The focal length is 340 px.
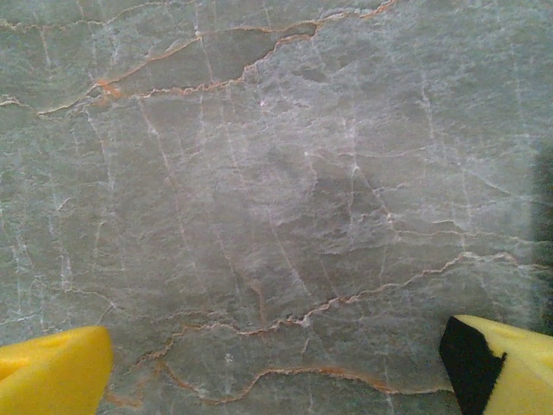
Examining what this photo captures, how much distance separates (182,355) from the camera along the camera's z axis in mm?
107

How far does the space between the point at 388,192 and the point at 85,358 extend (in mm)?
90

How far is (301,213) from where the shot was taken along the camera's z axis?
0.101m

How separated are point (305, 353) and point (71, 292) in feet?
0.263

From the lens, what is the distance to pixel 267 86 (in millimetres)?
103

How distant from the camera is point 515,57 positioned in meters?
0.092

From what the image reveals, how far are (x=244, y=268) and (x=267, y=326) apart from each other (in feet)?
0.061

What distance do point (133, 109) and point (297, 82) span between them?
0.054 metres

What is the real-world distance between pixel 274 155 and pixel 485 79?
2.46 inches

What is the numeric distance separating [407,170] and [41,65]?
126 millimetres

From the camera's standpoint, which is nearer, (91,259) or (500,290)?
(500,290)

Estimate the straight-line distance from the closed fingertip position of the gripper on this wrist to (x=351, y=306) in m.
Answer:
0.023

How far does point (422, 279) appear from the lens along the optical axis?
95 mm

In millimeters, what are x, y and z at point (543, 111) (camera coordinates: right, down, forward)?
(73, -26, 91)

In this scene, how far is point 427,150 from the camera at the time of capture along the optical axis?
3.76 inches

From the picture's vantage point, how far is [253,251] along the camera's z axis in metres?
0.103

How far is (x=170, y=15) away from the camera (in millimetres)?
109

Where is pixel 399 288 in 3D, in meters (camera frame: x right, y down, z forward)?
(0.036, 0.023, 0.096)

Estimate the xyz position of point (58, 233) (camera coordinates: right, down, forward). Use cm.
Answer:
(-7.3, 0.8, 11.5)

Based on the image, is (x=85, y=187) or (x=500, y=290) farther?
(x=85, y=187)

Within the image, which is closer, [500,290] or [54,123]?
[500,290]

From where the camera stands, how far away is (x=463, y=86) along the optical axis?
9.4 centimetres

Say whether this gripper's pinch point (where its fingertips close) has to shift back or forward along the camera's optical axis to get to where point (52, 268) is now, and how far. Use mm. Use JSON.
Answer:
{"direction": "forward", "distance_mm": 22}

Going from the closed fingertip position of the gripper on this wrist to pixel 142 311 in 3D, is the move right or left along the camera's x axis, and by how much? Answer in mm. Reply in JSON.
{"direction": "left", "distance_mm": 43}

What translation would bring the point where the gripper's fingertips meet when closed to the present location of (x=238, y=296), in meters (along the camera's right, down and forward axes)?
(-0.012, -0.008, 0.011)
